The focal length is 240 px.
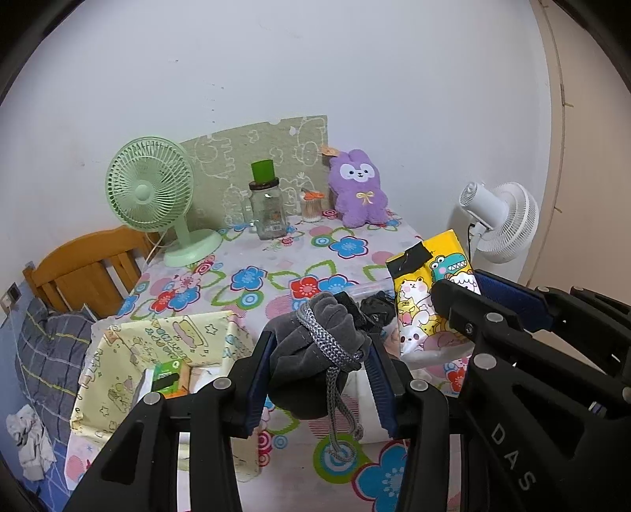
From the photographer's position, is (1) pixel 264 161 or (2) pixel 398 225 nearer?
(1) pixel 264 161

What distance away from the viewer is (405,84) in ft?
1.693

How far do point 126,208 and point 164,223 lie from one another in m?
0.100

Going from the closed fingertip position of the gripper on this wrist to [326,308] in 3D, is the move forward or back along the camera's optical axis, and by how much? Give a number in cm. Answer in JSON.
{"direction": "back", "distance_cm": 2.6}

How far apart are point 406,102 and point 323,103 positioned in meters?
0.251

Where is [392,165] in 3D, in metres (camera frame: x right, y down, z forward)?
(0.230, -0.339, 0.667)

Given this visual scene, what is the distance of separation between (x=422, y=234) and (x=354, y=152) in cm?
40.7

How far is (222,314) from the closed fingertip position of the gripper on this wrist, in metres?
0.150

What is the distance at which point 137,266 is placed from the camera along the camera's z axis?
2.256ft

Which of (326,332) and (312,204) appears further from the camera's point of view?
(312,204)

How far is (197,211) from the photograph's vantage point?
0.649m

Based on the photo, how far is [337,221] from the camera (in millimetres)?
631

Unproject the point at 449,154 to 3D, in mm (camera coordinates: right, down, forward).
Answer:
(447, -411, 662)

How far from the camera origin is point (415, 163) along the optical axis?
0.672 m

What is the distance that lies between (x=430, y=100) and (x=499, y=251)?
51.9 centimetres

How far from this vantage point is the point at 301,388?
0.095 metres

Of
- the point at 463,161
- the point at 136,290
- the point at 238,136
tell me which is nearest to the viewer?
the point at 136,290

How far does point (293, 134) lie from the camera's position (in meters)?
0.578

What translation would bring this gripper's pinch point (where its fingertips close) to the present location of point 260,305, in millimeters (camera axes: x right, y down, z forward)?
(-95, 16, 263)

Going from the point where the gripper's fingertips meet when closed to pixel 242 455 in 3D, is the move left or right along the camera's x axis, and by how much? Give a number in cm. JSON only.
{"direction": "left", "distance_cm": 6.2}

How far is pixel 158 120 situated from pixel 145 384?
0.656m

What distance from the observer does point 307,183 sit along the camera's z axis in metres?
0.666

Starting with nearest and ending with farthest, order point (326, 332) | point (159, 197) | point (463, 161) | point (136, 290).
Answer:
1. point (326, 332)
2. point (159, 197)
3. point (136, 290)
4. point (463, 161)

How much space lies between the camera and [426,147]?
0.642 meters

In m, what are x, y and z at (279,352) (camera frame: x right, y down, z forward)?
(-0.017, 0.034, 0.102)

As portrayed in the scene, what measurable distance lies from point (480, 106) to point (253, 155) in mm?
800

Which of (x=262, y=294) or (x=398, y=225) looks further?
(x=398, y=225)
